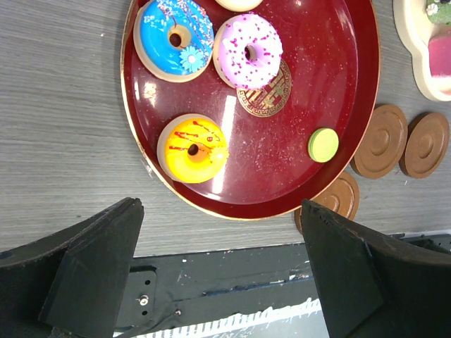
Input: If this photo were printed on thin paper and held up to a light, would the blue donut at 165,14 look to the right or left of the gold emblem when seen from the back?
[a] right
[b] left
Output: a
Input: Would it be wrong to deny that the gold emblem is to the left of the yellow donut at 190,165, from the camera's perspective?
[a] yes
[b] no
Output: b
